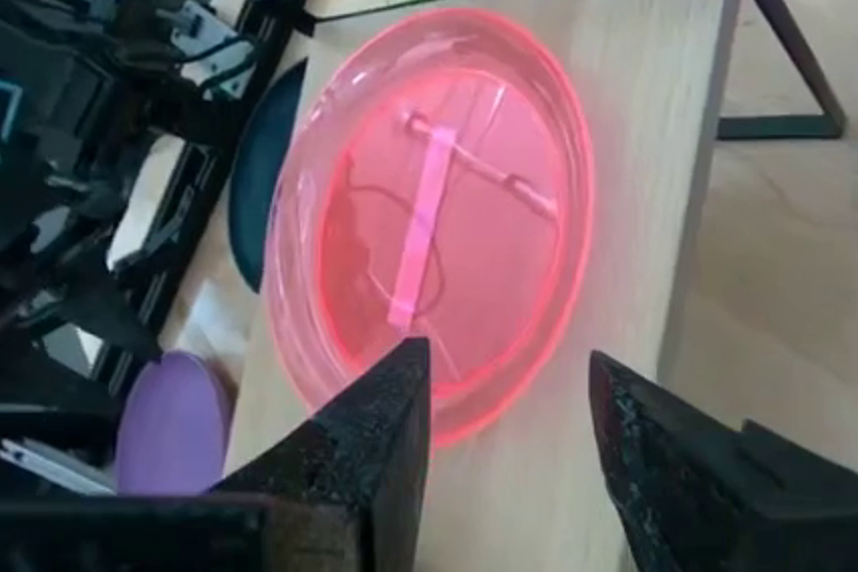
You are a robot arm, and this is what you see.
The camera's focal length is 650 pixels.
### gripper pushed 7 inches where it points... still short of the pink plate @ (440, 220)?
No.

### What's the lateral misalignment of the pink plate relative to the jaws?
Left by 0.4 inches.

